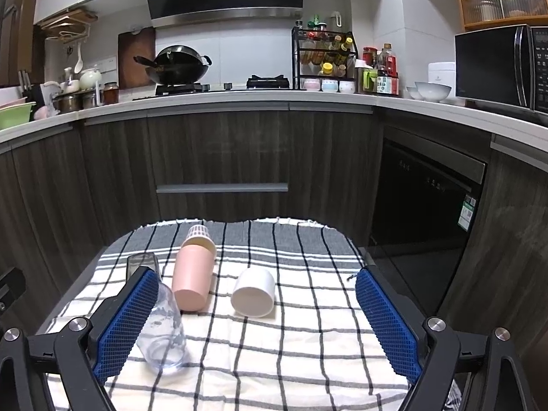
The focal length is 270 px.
Q: distance between the black-and-white checked cloth at (x=299, y=382) and the white cup at (x=253, y=291)?
6.1 in

Jaw opening for the white cup at (x=253, y=291)?
2.4 in

Estimate the distance from the camera to the black-and-white checked cloth.
10.9 in

